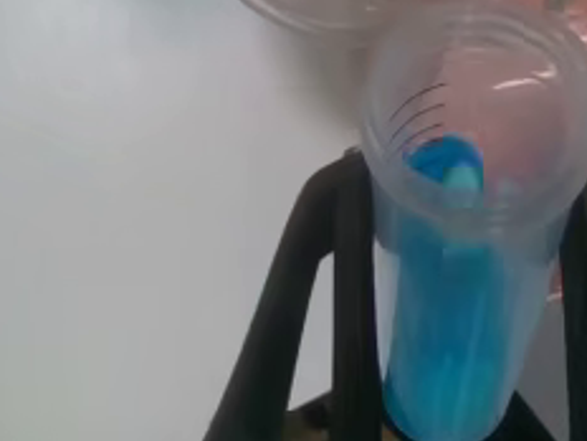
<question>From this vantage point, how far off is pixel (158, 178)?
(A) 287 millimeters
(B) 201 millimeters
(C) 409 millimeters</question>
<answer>(A) 287 millimeters</answer>
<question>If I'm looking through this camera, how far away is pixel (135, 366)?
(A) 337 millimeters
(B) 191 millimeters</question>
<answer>(A) 337 millimeters</answer>
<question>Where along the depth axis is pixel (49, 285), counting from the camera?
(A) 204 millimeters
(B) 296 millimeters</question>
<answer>(B) 296 millimeters</answer>
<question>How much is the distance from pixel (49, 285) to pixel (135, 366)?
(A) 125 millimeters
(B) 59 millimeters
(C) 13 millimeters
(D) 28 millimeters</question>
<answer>(B) 59 millimeters</answer>
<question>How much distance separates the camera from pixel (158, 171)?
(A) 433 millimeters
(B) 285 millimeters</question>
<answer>(B) 285 millimeters</answer>
